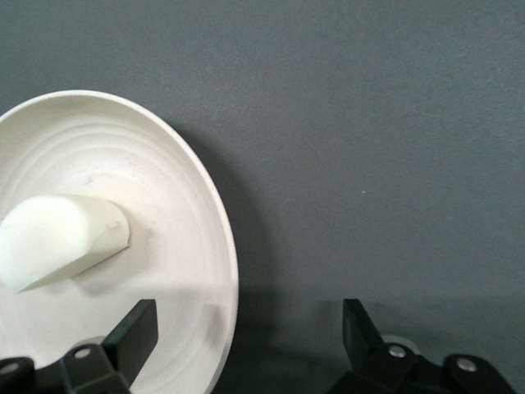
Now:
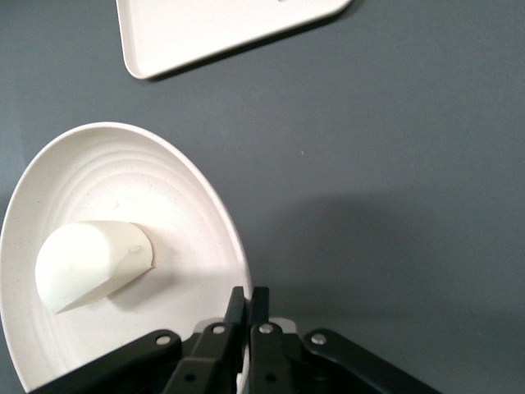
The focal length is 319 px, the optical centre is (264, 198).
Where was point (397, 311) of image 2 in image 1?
[380, 265]
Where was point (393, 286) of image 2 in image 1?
[376, 217]
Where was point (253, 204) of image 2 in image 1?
[134, 66]
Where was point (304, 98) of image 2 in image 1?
out of view
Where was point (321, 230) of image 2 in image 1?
[252, 110]
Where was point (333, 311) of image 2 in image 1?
[260, 266]
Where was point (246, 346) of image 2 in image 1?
on the gripper
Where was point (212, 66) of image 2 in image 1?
out of view
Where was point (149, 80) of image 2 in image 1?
out of view
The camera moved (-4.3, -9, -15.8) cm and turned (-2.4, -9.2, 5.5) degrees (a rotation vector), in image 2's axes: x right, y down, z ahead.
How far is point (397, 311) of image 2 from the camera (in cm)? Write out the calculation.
In image 1: (380, 265)
Lens distortion: small
Without the rotation = (380, 265) rotated by (2.4, 9.2, -5.5) degrees = (447, 241)
Disparity in y = 241 - 311 = -70 px
Pixels from centre = 241 - 198 = 43 px
Depth = (focal length · move down - pixels from centre · move ahead) / disparity = (319 · (-9) - 43 · (-15.8)) / (-70) = (-2871 - (-679.4)) / (-70) = -2191.6 / (-70) = 31.3 cm
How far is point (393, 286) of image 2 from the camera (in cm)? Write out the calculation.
In image 1: (376, 217)
Lens distortion: small
Without the rotation = (376, 217) rotated by (2.4, 9.2, -5.5) degrees = (438, 190)
Disparity in y = 190 - 286 = -96 px
Pixels from centre = 190 - 198 = -8 px
Depth = (focal length · move down - pixels from centre · move ahead) / disparity = (319 · (-9) - (-8) · (-15.8)) / (-96) = (-2871 - 126.4) / (-96) = -2997.4 / (-96) = 31.2 cm
